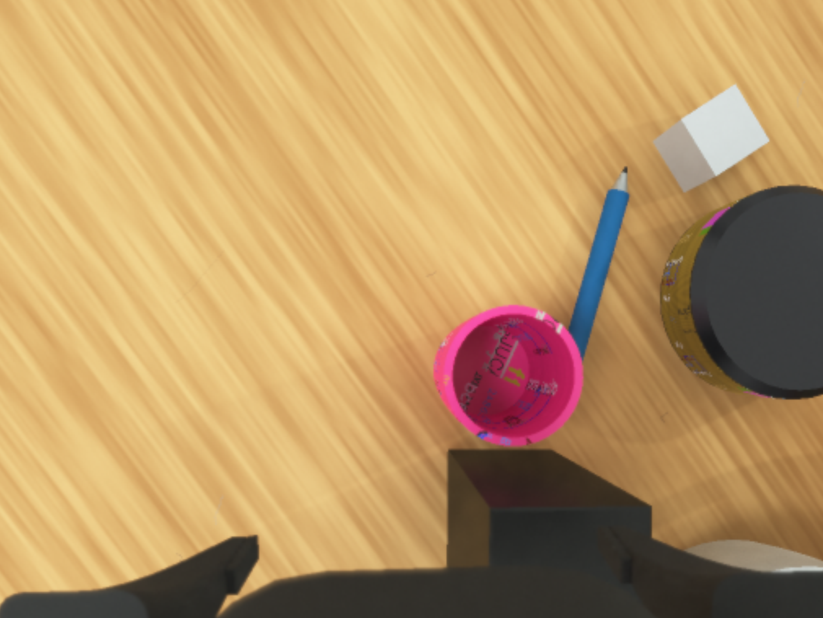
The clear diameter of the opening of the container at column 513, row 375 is 0.041 metres.
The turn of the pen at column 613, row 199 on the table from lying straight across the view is 74 degrees.
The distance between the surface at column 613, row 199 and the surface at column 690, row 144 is 0.036 metres.
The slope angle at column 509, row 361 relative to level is 0 degrees.
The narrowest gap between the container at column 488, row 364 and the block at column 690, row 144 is 0.096 metres.
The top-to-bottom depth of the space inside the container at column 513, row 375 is 0.058 metres.
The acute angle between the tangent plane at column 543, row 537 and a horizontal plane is 0 degrees.
